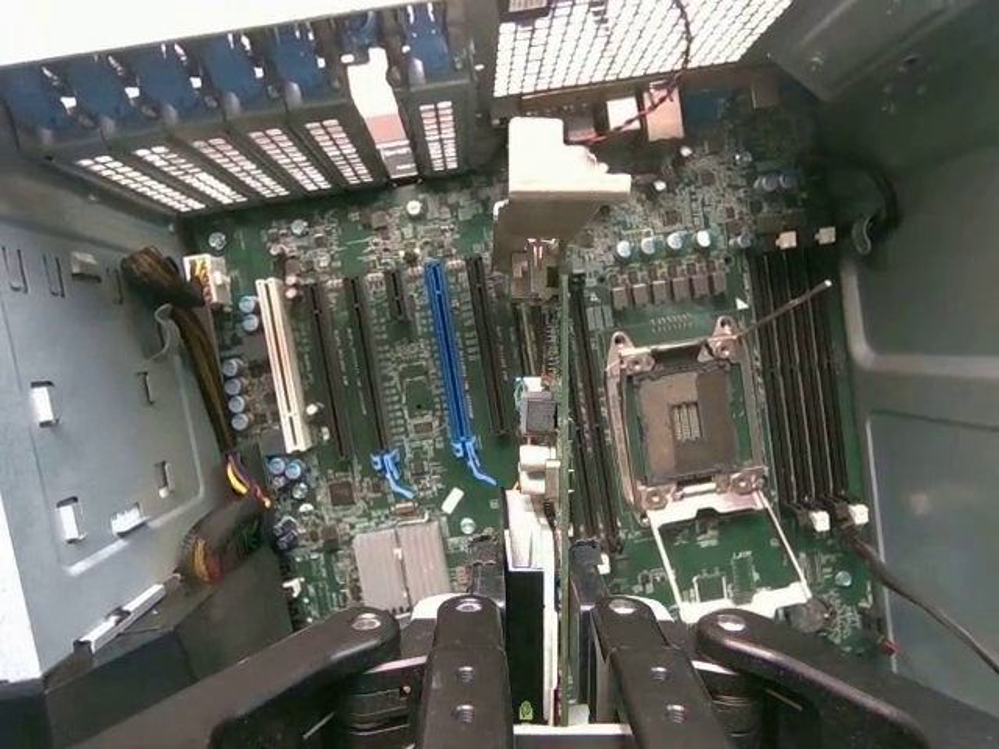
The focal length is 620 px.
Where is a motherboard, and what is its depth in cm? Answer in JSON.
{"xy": [383, 354], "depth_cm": 31.4}
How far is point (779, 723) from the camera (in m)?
0.10
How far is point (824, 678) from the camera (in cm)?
8.7
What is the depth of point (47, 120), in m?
0.20
